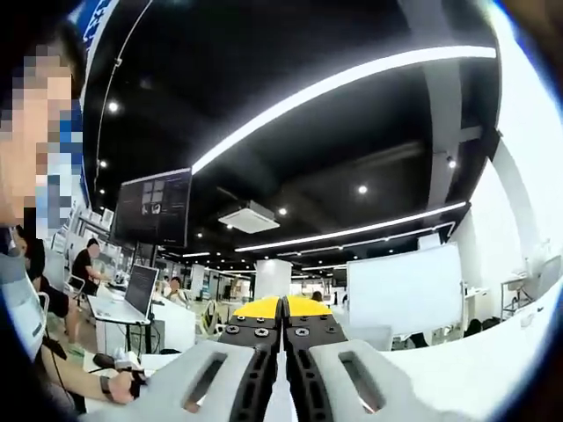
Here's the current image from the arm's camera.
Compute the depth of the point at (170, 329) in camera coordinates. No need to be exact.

1.5 m

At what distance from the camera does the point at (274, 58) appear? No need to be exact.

1.5 m

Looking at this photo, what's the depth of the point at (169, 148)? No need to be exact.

2.5 m

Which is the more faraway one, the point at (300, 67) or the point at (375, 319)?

the point at (300, 67)

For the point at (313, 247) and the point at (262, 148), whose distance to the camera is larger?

the point at (313, 247)

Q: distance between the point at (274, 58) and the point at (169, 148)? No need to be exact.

2.1 m

